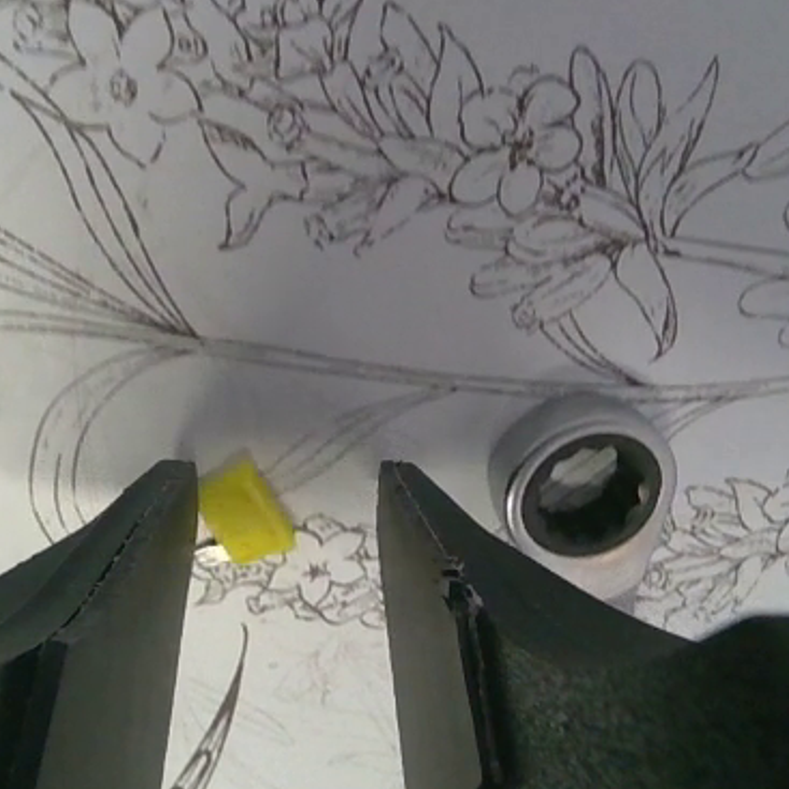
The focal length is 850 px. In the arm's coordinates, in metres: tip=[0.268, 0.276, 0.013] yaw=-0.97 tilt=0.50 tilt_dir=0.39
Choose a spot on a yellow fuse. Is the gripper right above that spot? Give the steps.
Yellow fuse: pixel (241, 512)
Spot straight below the gripper: (265, 471)
Offset right in the picture ≈ -0.005 m
Offset up in the picture ≈ -0.007 m
Picture right, in the arm's axes = (cos(yaw), sin(yaw)) = (cos(-0.97), sin(-0.97)) = (0.565, -0.825)
Picture up, in the arm's axes = (-sin(yaw), cos(yaw)) = (0.825, 0.565)
Move = offset right × picture right + offset up × picture up = -0.005 × (0.565, -0.825) + (-0.007) × (0.825, 0.565) = (-0.009, 0.000) m
New position = tip + move = (0.268, 0.276) + (-0.009, 0.000) = (0.259, 0.276) m
Distance to move = √((-0.009)² + 0.000²) = 0.009 m
Lined up (within 0.02 m)? 0.009 < 0.02, so yes
